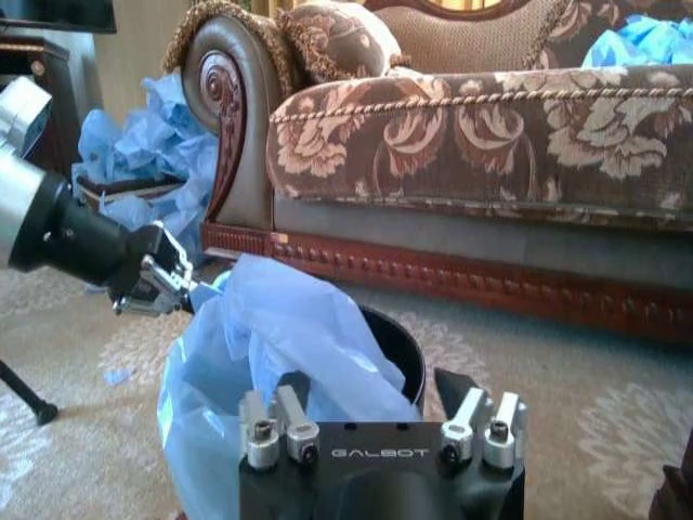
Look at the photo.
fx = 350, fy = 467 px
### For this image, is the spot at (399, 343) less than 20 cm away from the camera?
No

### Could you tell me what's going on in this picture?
A robot arm and a gripper are handling a blue plastic bag over a dark round container on a carpet, in front of an ornate floral sofa with more blue plastic lying around.

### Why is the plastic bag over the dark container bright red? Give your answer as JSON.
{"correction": "The plastic bag over the dark container is not red; it is light blue."}

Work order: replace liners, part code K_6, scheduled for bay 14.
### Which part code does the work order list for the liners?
Part code K_6

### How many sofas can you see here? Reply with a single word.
One

